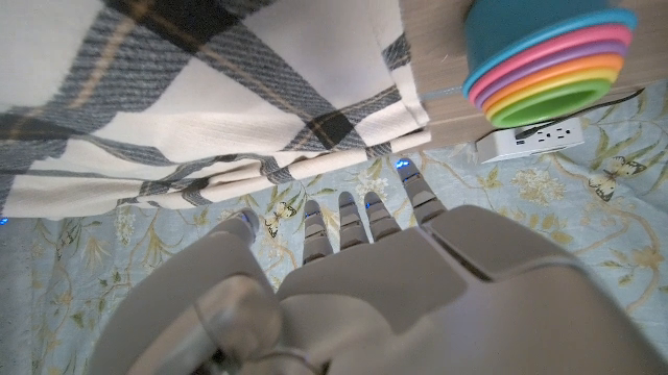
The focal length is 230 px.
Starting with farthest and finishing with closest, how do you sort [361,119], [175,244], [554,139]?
[175,244] → [554,139] → [361,119]

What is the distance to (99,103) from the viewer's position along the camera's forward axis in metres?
0.144

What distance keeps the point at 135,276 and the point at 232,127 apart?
2.139 feet

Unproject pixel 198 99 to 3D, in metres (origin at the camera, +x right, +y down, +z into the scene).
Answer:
(-0.097, -0.065, 0.174)

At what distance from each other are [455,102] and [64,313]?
107.5 cm

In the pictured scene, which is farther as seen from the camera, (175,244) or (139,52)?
(175,244)

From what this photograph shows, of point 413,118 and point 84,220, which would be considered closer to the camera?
point 413,118

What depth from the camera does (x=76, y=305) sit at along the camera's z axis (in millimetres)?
659

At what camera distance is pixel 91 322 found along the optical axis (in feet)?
2.114

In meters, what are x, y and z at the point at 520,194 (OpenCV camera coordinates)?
(0.390, 0.001, 0.474)

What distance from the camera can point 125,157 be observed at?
0.770 ft

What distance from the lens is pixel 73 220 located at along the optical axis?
0.687 metres

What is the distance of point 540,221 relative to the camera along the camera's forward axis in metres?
0.463

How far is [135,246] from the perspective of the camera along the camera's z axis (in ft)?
2.086

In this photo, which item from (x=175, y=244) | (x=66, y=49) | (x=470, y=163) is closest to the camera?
(x=66, y=49)

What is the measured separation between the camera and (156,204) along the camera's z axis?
0.505m

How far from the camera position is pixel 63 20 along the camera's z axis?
105mm

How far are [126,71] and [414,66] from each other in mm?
205

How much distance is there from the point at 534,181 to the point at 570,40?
47.8cm

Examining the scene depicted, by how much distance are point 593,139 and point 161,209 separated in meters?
0.990

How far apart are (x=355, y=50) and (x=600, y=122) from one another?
1.850 ft

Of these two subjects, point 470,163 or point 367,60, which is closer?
point 367,60

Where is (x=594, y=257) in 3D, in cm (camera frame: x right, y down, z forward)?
(50.4, 11.2, 44.1)
